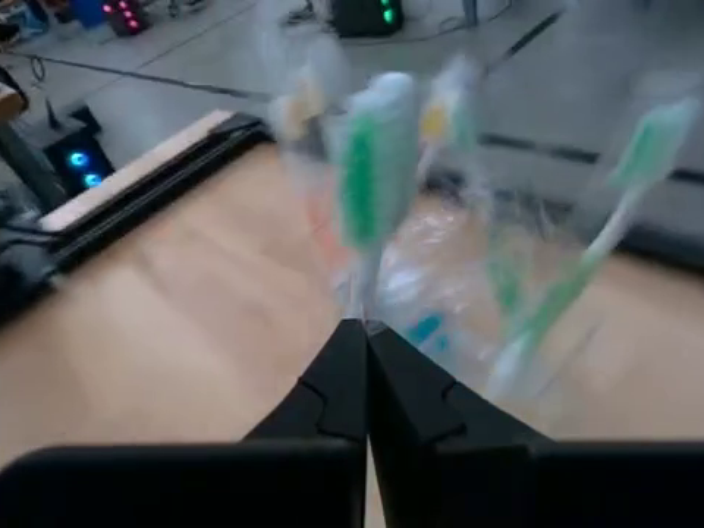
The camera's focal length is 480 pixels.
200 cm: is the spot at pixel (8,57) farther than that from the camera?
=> yes
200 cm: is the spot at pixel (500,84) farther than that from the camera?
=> yes
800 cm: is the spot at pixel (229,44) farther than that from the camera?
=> no
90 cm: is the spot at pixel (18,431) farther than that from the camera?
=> no
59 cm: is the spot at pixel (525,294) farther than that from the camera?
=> no
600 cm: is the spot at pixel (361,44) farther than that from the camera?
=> no
